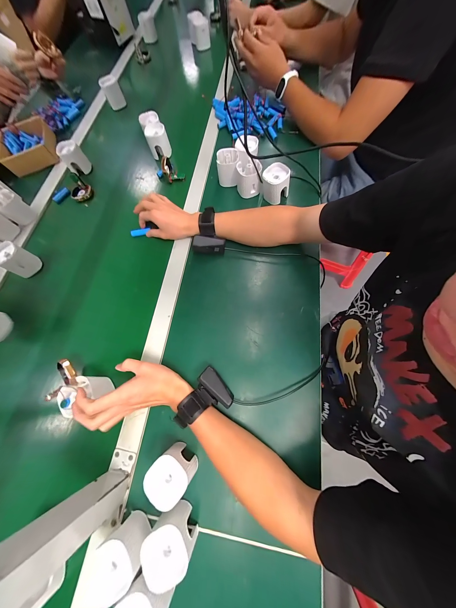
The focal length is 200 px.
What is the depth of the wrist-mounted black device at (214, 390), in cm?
33.7
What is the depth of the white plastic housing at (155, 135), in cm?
58.3
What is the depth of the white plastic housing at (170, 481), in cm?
30.3
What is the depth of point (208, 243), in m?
0.43
